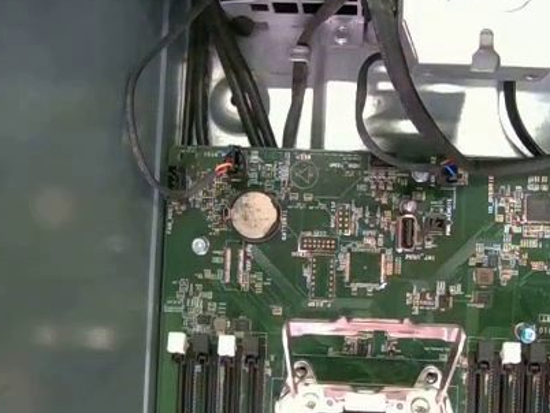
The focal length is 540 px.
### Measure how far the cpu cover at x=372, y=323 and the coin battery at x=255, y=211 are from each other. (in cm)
7.0 cm.

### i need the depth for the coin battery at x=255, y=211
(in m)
0.231 m.

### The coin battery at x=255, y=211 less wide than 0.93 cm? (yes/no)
No.

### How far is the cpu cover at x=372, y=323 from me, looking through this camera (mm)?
233 mm.

